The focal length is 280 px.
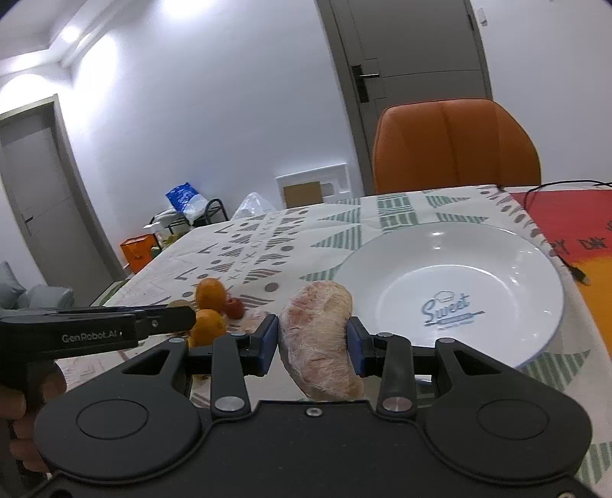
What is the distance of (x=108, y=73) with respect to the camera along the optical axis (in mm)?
1588

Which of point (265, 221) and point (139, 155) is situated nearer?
point (265, 221)

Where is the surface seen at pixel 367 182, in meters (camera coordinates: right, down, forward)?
(0.328, -0.438, 1.721)

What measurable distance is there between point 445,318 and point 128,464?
0.807 feet

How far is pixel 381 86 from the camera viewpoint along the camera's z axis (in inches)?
55.37

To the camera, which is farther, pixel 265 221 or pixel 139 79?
pixel 139 79

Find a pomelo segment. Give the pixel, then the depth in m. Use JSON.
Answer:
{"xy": [319, 337], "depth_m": 0.122}

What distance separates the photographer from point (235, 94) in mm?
1601

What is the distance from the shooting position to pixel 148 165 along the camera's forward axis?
78.43 inches

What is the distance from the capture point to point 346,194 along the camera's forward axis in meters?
1.761

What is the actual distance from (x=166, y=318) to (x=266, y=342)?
0.099 meters

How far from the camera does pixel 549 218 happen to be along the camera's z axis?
0.321m

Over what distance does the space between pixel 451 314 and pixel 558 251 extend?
0.193m

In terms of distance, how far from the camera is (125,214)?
2.294m

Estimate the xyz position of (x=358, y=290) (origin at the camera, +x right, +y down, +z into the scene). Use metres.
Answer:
(0.041, 0.035, 0.265)

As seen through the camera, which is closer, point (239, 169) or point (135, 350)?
point (135, 350)

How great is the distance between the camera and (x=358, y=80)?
1.418 m

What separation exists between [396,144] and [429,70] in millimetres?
1082
